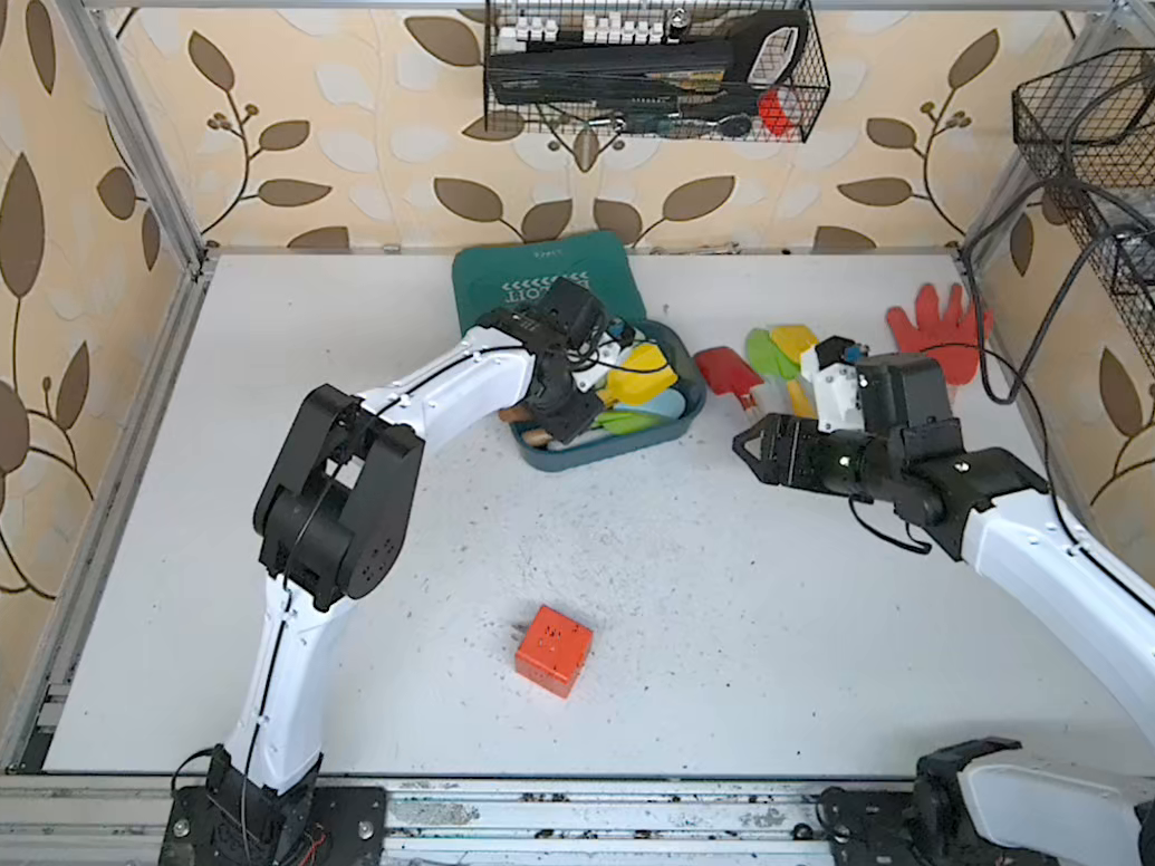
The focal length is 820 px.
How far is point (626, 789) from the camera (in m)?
0.782
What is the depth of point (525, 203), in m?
1.201
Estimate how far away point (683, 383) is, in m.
1.059
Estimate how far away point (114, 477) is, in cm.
105.2
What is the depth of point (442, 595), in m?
0.905
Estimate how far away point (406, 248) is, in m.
1.265
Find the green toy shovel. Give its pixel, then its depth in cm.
(759, 342), 112.1 cm
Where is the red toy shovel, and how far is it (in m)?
(722, 366), 1.095 m
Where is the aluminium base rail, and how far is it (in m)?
(624, 834), 0.765 m
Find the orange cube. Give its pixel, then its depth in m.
(554, 653), 0.809 m
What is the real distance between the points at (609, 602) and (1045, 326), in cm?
51.1
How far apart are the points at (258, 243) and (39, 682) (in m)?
0.646
